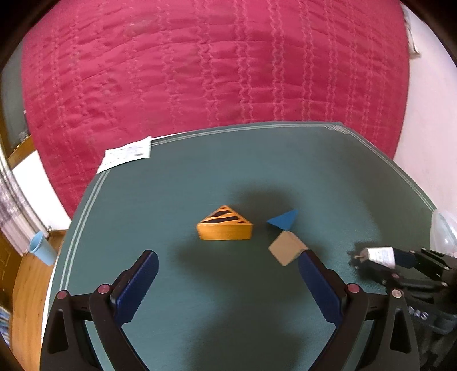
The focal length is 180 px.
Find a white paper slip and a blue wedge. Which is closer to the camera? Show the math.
White paper slip: at (126, 153), depth ≈ 38.9 cm
Blue wedge: at (283, 220), depth ≈ 19.0 cm
Depths: 19.0 < 38.9
Closer to the camera: blue wedge
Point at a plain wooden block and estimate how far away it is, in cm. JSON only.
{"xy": [287, 248], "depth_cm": 18.0}
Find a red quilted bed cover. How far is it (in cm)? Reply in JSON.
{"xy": [214, 71], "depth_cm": 38.1}
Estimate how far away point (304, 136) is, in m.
0.408
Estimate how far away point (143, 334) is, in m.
0.122
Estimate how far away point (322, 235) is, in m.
0.201
